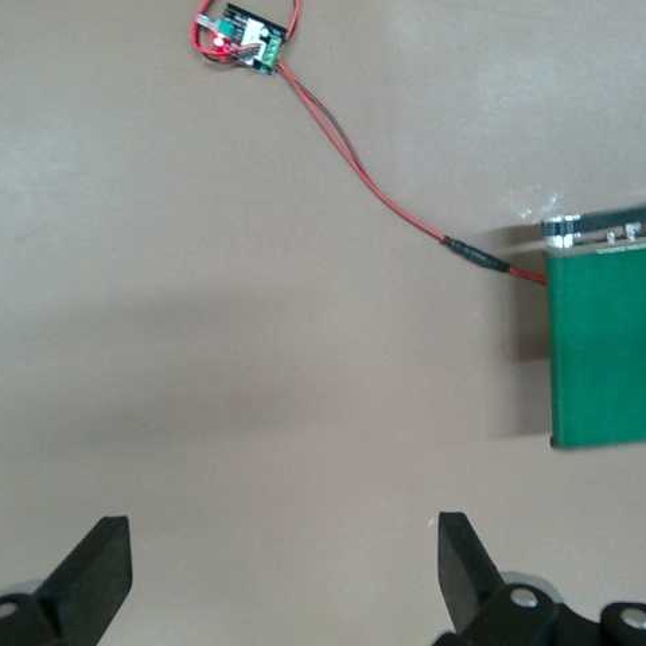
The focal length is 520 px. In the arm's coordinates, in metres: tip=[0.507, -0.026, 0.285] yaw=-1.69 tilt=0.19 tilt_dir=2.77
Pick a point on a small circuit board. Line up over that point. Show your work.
Small circuit board: at (252, 32)
Where the gripper would land: (323, 309)
Offset right in the picture ≈ -0.050 m
Offset up in the picture ≈ 0.216 m
Picture right, in the arm's axes = (cos(yaw), sin(yaw)) = (cos(-1.69), sin(-1.69)) = (-0.119, -0.993)
Picture up, in the arm's axes = (-sin(yaw), cos(yaw)) = (0.993, -0.119)
Move = offset right × picture right + offset up × picture up = -0.050 × (-0.119, -0.993) + 0.216 × (0.993, -0.119) = (0.220, 0.024) m
Goal = tip + move = (0.507, -0.026) + (0.220, 0.024) = (0.727, -0.002) m
Length of the move = √(0.220² + 0.024²) = 0.221 m
Lined up already (within 0.02 m)? 0.221 ≥ 0.02, so no
